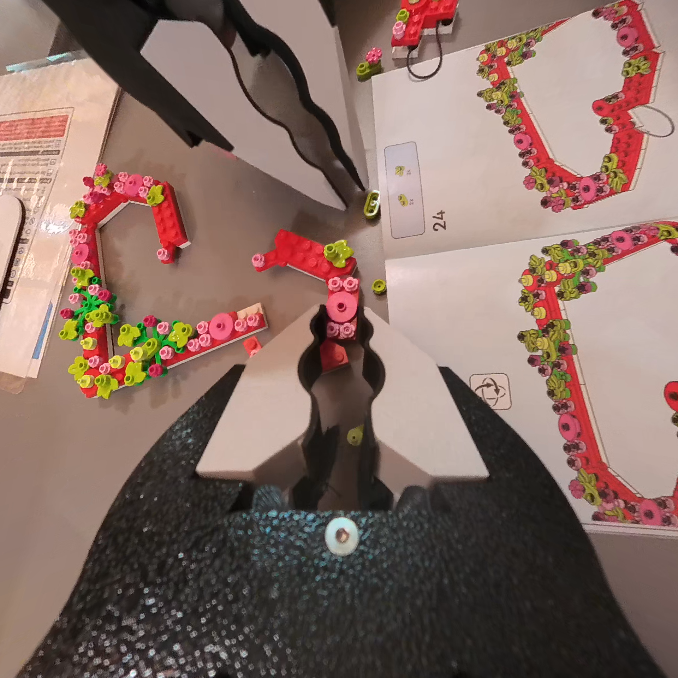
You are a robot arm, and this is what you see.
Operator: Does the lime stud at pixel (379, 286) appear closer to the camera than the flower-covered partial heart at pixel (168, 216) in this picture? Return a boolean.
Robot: true
